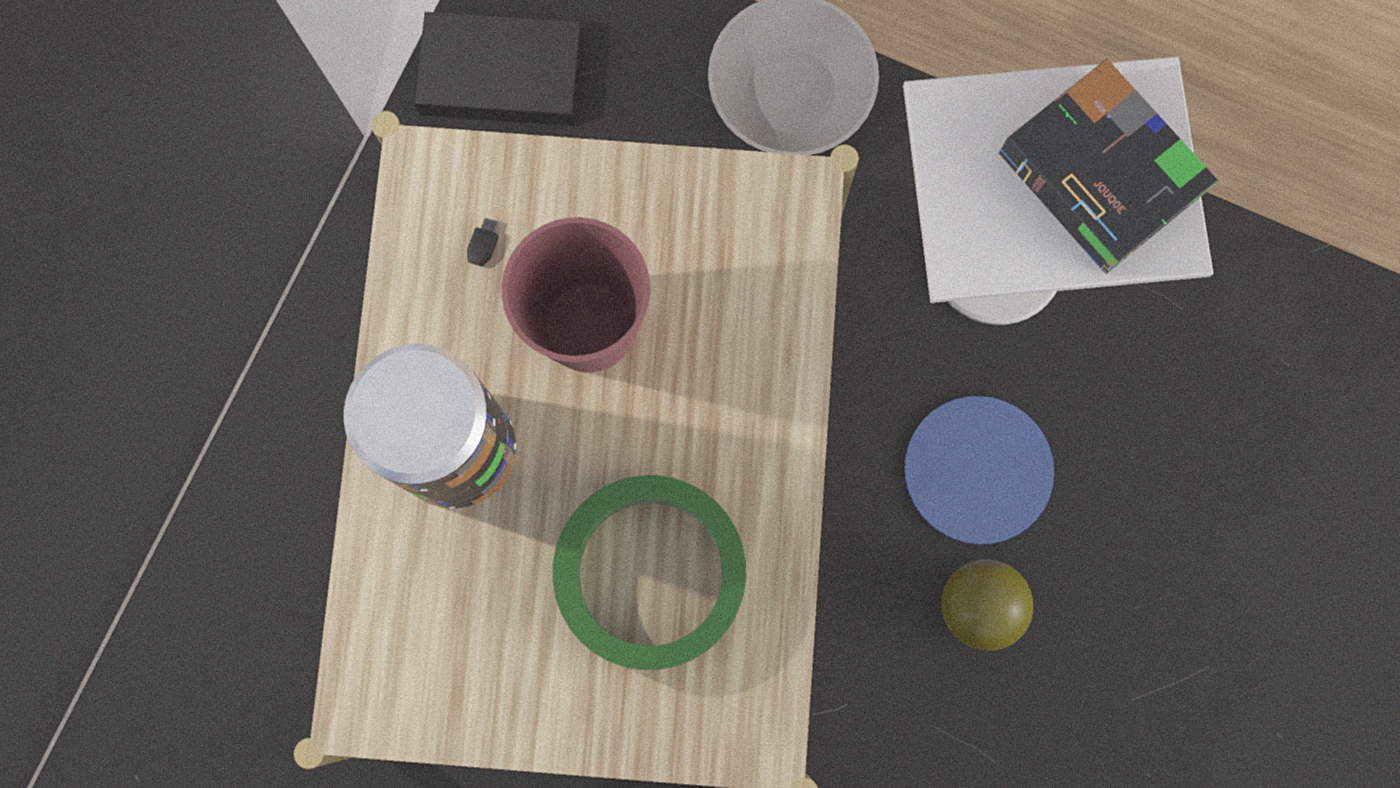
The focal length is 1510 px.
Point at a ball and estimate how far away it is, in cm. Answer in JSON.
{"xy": [987, 605], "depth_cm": 91.9}
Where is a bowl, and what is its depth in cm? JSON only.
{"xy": [793, 76], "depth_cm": 103.5}
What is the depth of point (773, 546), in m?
0.806
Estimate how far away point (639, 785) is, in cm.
95.6
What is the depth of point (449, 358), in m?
0.701
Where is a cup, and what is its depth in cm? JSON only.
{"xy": [577, 292], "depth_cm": 82.7}
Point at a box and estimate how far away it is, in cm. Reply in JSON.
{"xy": [499, 68], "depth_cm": 101.5}
